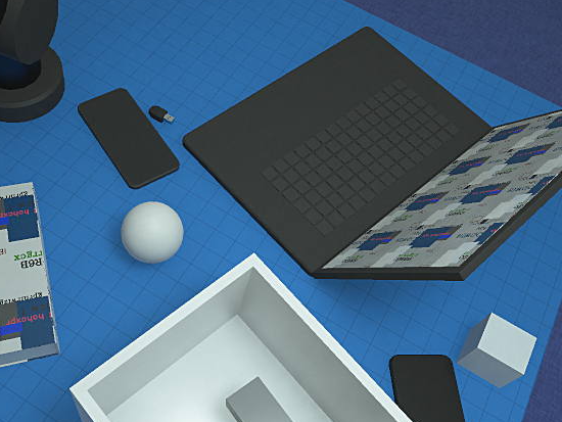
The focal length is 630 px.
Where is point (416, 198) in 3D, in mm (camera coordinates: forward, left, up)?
(755, -159, 14)

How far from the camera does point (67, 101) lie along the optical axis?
78.0 cm

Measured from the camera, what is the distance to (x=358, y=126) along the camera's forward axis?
82.9 centimetres

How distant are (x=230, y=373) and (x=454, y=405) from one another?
0.768 feet

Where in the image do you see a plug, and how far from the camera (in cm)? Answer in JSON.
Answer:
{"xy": [160, 114], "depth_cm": 78.2}

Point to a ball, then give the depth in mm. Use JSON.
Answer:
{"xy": [151, 232], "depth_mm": 636}

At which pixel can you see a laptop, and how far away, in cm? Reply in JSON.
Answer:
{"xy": [392, 165], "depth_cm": 80.7}

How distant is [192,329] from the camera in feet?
1.919

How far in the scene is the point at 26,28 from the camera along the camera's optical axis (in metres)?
0.650

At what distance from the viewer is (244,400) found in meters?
0.572

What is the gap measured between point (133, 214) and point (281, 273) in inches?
7.09

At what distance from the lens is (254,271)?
1.894 ft

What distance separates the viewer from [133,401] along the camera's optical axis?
603 millimetres

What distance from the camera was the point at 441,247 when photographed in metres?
0.583

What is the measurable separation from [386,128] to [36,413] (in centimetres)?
54.1

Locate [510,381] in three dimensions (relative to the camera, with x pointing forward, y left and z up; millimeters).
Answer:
(668, -237, -178)
